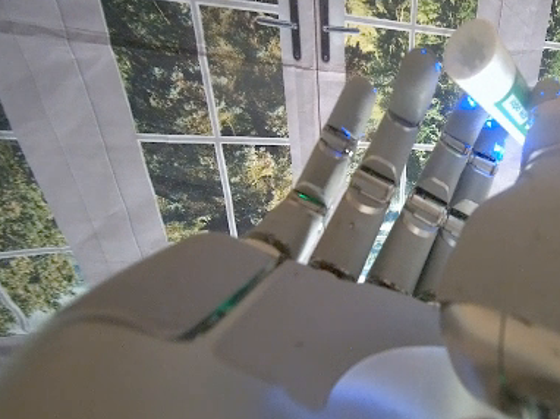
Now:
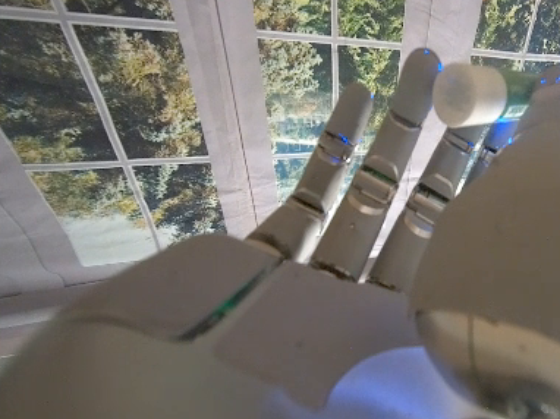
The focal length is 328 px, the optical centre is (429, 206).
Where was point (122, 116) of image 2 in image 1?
[240, 207]
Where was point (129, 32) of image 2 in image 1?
[257, 147]
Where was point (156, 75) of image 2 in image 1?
[269, 176]
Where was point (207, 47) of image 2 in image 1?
[308, 155]
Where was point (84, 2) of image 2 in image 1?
[232, 129]
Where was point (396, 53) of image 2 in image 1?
hidden
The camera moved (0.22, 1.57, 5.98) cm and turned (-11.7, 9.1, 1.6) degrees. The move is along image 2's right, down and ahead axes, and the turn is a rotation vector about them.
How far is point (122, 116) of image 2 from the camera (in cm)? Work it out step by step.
Match in image 1: (240, 207)
Lens distortion: small, but non-square pixels can throw off triangulation
Depth: about 47.9 cm
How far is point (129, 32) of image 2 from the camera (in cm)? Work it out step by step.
Match in image 1: (257, 147)
Lens distortion: small, but non-square pixels can throw off triangulation
Depth: about 43.0 cm
